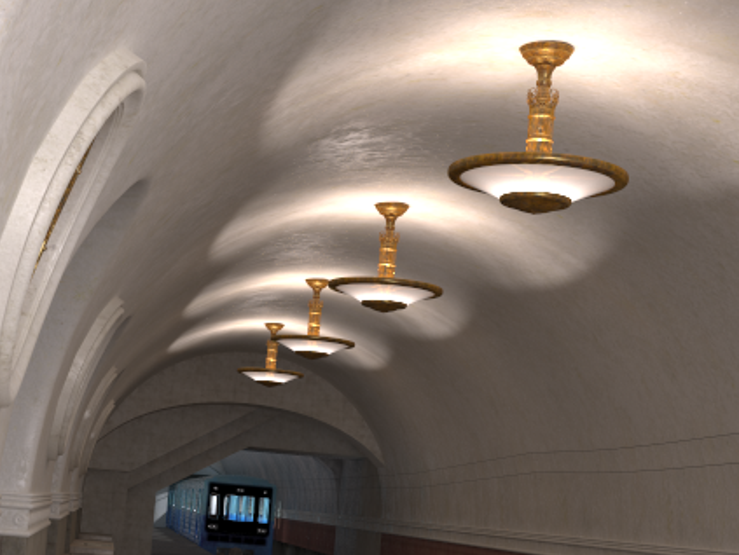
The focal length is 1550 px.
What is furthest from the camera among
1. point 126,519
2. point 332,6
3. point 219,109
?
point 126,519

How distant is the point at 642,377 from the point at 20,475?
6.96m

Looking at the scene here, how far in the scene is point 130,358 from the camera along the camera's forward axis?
1866 cm

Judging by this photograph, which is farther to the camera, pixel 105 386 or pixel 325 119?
pixel 105 386

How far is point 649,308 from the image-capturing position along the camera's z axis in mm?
13142

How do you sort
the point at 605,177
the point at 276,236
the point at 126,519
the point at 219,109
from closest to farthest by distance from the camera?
the point at 219,109 < the point at 605,177 < the point at 276,236 < the point at 126,519

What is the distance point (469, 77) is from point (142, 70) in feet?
16.6

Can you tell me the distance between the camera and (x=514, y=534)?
19464 millimetres

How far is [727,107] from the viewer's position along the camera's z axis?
30.7 ft

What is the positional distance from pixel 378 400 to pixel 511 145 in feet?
48.2

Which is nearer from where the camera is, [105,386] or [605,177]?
[605,177]

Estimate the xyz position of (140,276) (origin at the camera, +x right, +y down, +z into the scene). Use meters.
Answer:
(-1.69, -0.01, 11.39)

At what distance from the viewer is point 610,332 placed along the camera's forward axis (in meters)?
14.3

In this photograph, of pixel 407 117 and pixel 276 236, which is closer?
pixel 407 117

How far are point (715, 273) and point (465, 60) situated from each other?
3.29m

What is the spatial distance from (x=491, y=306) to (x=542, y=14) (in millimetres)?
8208

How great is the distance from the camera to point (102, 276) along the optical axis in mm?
8760

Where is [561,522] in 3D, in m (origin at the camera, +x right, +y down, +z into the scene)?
(2.16, 2.77, 17.59)

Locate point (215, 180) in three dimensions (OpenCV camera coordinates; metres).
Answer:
(-0.99, -0.62, 9.99)

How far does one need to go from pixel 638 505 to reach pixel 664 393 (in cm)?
171

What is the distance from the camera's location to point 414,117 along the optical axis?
1064 centimetres

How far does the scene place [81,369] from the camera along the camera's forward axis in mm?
10140

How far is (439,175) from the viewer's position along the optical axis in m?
12.5
